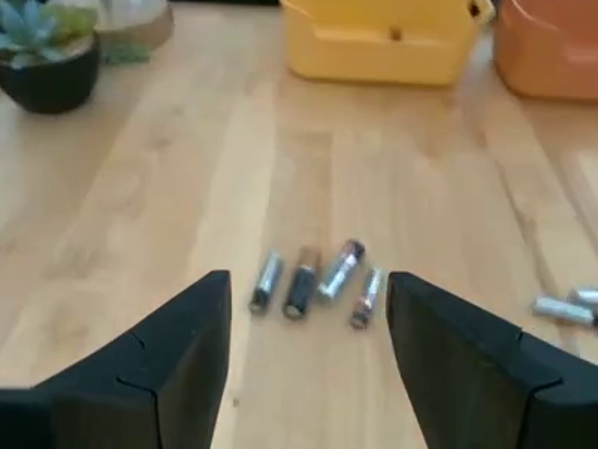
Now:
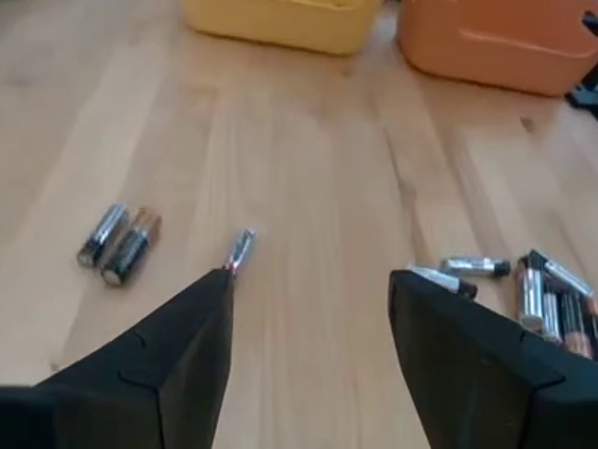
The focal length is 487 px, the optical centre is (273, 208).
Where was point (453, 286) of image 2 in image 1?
[587, 317]
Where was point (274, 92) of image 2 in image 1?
[382, 131]
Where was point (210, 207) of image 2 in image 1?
[342, 249]
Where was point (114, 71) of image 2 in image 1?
[236, 124]
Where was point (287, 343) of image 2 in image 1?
hidden
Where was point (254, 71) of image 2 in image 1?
[361, 111]
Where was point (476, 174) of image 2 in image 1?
[593, 199]
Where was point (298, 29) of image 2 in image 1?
[398, 67]
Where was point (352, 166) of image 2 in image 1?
[467, 200]
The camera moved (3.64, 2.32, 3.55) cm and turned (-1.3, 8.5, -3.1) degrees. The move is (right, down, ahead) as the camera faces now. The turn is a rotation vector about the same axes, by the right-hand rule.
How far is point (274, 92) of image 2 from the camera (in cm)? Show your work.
Match in image 1: (382, 131)
Lens distortion: small
Without the rotation = (382, 131) rotated by (1.3, -8.5, 3.1) degrees = (313, 125)
Shift in x = 313 − 274 = 39 px
Pixels from centre = 313 − 273 = 40 px
Depth = (focal length × move right − pixels from centre × move ahead) ÷ shift = (487 × 3.64 − 40 × 3.55) ÷ 39 = (1772.68 − 142) ÷ 39 = 1630.68 ÷ 39 = 41.8 cm
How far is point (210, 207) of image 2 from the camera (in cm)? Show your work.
Match in image 1: (342, 249)
Lens distortion: small
Without the rotation = (342, 249) rotated by (1.3, -8.5, 3.1) degrees = (267, 239)
Shift in x = 267 − 210 = 57 px
Pixels from centre = 267 − 273 = -6 px
Depth = (focal length × move right − pixels from centre × move ahead) ÷ shift = (487 × 3.64 − (-6) × 3.55) ÷ 57 = (1772.68 − (-21.3)) ÷ 57 = 1793.98 ÷ 57 = 31.5 cm
